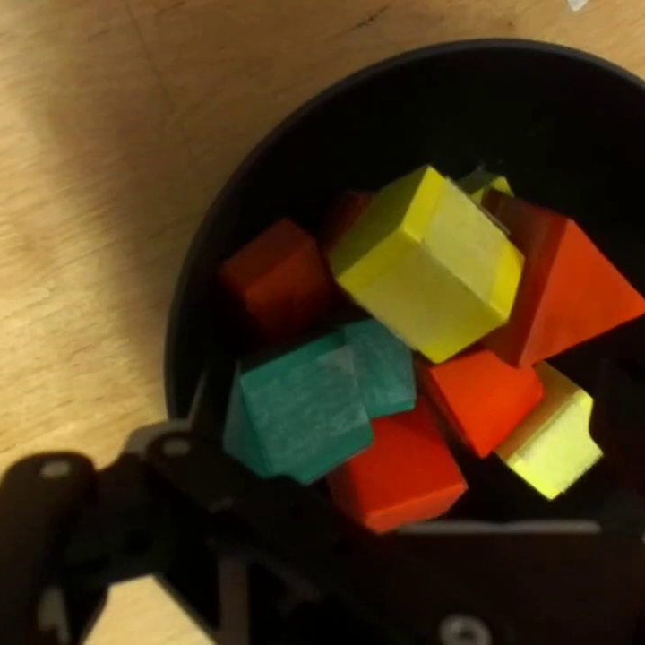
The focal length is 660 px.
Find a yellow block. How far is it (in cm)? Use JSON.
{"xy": [426, 268], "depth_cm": 16.1}
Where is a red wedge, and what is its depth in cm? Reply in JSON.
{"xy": [571, 300], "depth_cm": 17.5}
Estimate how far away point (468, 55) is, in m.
0.17
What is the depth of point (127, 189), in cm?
22.0
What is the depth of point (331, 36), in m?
0.22
